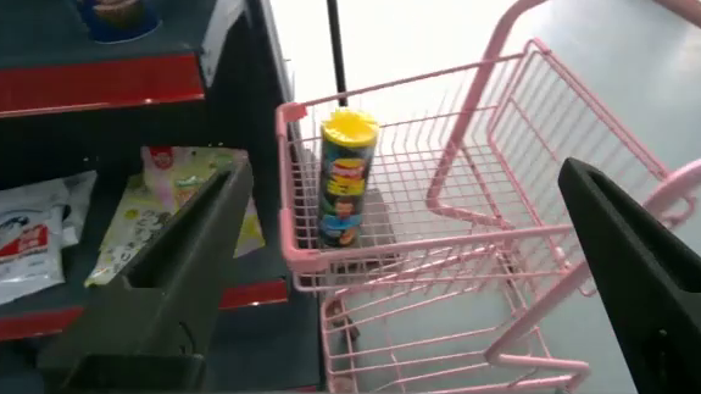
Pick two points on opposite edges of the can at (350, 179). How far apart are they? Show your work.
Real size ≈ 6.2 cm
Edges: (320, 173), (368, 183)
Size in the image = √((368 − 320)² + (183 − 173)²) = 49 px
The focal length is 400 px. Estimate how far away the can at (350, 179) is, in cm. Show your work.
Depth = focal length × real size / size in the image = 400 × 6.2 / 49 = 50.6 cm
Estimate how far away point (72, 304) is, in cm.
66.0
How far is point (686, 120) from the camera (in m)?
1.997
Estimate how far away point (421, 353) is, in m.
1.145
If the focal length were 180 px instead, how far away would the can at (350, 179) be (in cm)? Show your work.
Depth = focal length × real size / size in the image = 180 × 6.2 / 49 = 22.8 cm
